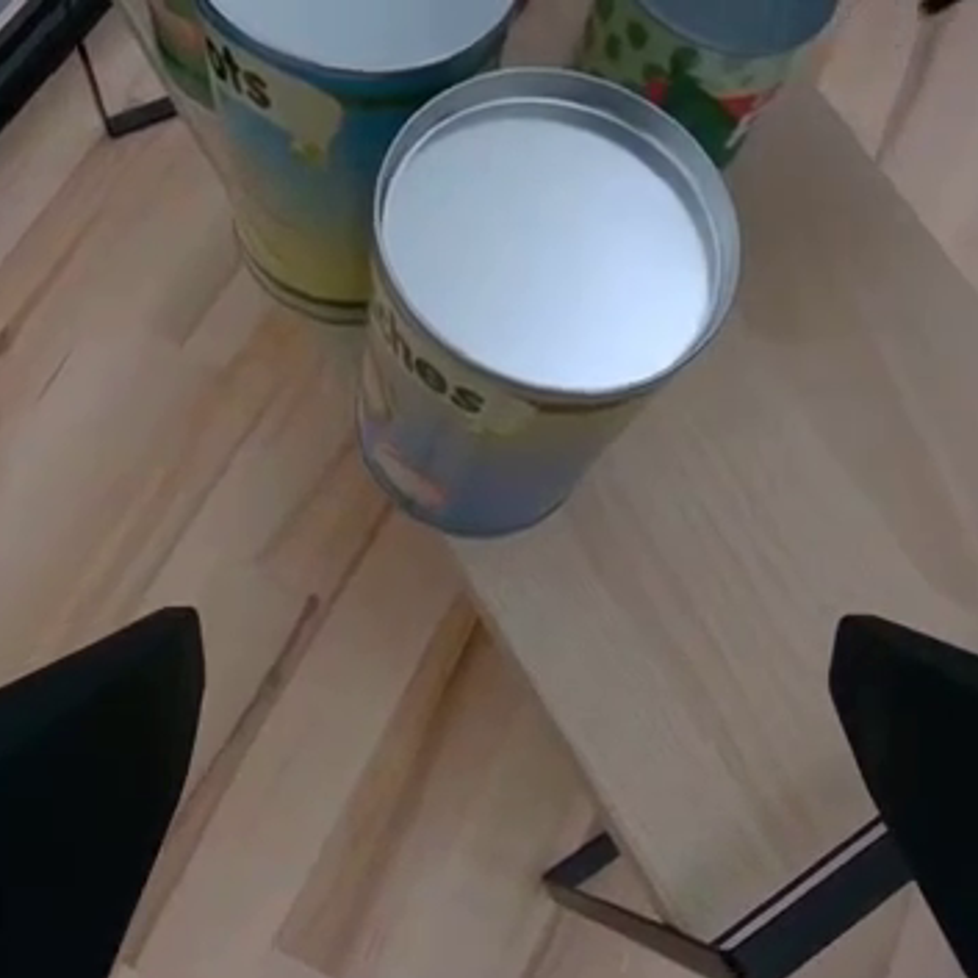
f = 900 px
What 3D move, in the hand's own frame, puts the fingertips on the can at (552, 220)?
Go 0.7 centimeters right, 4.9 centimeters up and 7.6 centimeters forward.

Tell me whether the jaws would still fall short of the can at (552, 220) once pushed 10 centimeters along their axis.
No.

